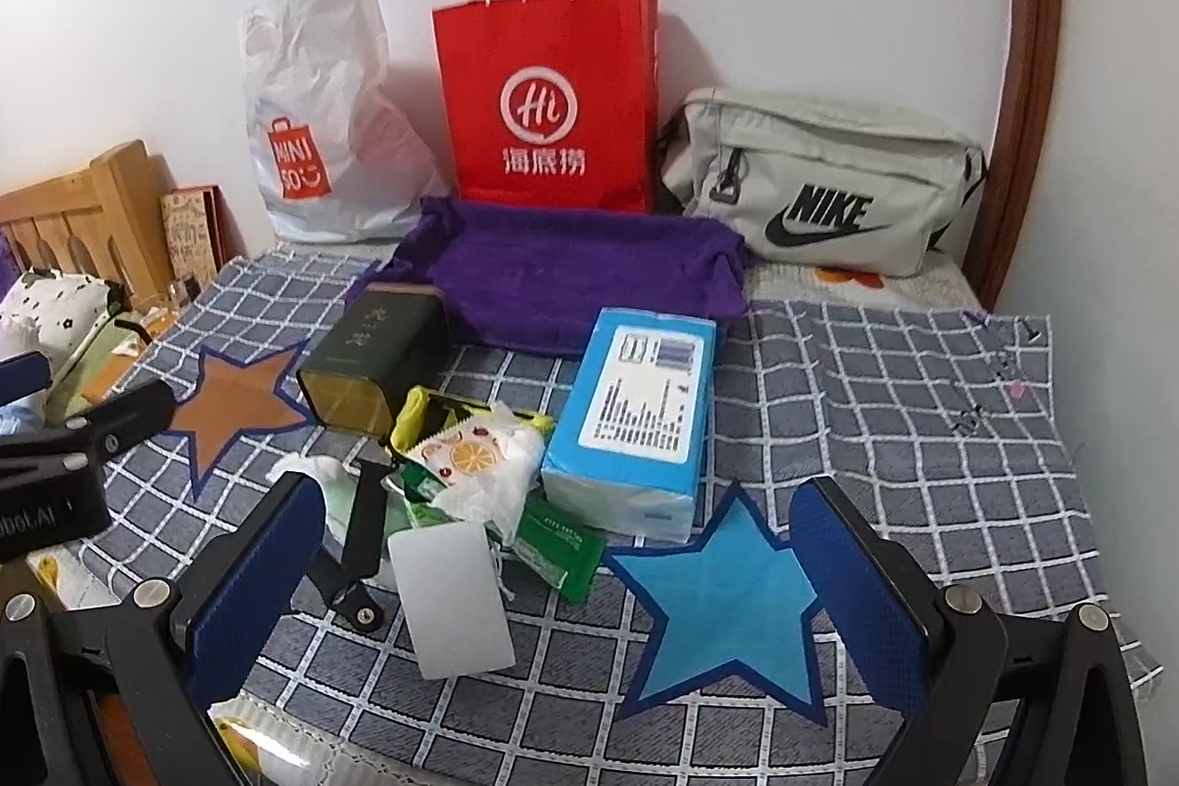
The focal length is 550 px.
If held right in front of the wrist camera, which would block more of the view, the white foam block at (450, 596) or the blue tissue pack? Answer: the blue tissue pack
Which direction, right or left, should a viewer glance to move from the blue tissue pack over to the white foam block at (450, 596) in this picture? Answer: left
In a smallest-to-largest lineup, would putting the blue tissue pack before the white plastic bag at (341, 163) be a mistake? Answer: no
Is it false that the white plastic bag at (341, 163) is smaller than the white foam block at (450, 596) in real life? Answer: yes
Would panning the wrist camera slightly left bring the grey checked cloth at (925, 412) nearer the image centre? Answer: no
